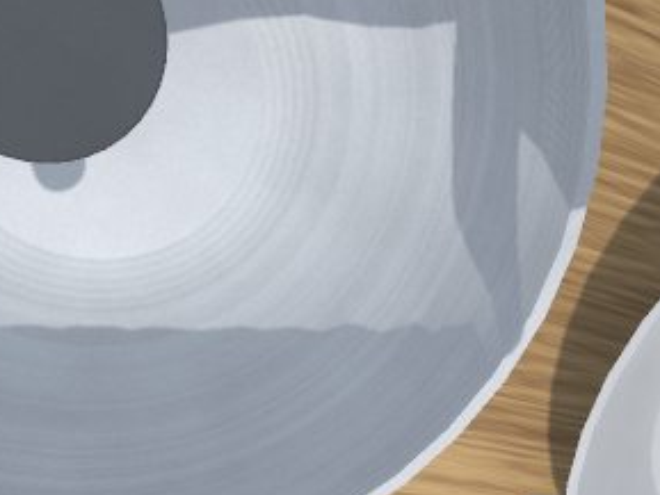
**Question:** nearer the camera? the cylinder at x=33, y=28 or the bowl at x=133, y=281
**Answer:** the cylinder

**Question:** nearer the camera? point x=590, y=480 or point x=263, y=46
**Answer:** point x=263, y=46

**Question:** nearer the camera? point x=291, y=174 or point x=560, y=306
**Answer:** point x=291, y=174

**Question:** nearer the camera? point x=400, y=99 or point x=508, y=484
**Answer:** point x=400, y=99

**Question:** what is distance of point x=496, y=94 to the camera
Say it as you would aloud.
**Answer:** six inches

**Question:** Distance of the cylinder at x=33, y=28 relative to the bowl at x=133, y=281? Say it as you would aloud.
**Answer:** three inches

